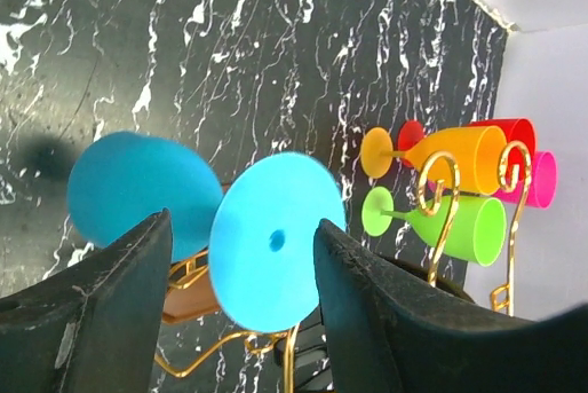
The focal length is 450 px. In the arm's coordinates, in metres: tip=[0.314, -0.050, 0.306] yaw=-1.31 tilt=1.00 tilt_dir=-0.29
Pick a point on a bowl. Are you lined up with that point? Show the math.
Bowl: pixel (135, 190)
Going straight down, the gripper lands at: (89, 185)
Error right in the picture ≈ 0.013 m
Error up in the picture ≈ -0.001 m
Picture right, in the arm's axes = (cos(yaw), sin(yaw)) = (cos(-1.31), sin(-1.31)) = (0.258, -0.966)
Picture up, in the arm's axes = (-sin(yaw), cos(yaw)) = (0.966, 0.258)
Move = error right × picture right + error up × picture up = 0.013 × (0.258, -0.966) + (-0.001) × (0.966, 0.258) = (0.002, -0.013) m
Goal = tip + move = (0.314, -0.050) + (0.002, -0.013) = (0.316, -0.063) m
Distance to move = √(0.002² + (-0.013)²) = 0.013 m
Lined up (within 0.02 m)? 0.013 < 0.02, so yes
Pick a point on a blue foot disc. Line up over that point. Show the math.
Blue foot disc: pixel (277, 244)
Going straight down, the gripper lands at: (89, 185)
Error right in the picture ≈ 0.036 m
Error up in the picture ≈ -0.017 m
Picture right, in the arm's axes = (cos(yaw), sin(yaw)) = (cos(-1.31), sin(-1.31)) = (0.258, -0.966)
Picture up, in the arm's axes = (-sin(yaw), cos(yaw)) = (0.966, 0.258)
Move = error right × picture right + error up × picture up = 0.036 × (0.258, -0.966) + (-0.017) × (0.966, 0.258) = (-0.007, -0.039) m
Goal = tip + move = (0.314, -0.050) + (-0.007, -0.039) = (0.307, -0.089) m
Distance to move = √((-0.007)² + (-0.039)²) = 0.040 m
Lined up to begin with (within 0.02 m)? 0.040 ≥ 0.02, so no
